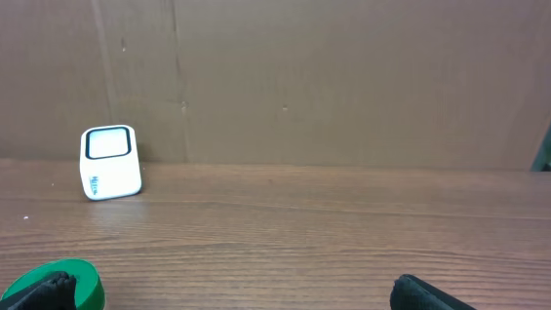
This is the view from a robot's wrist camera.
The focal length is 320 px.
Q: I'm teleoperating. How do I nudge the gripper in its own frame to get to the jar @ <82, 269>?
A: Left: 126 millimetres; down: 100 millimetres; forward: 122 millimetres
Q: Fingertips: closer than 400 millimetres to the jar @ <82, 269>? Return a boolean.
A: True
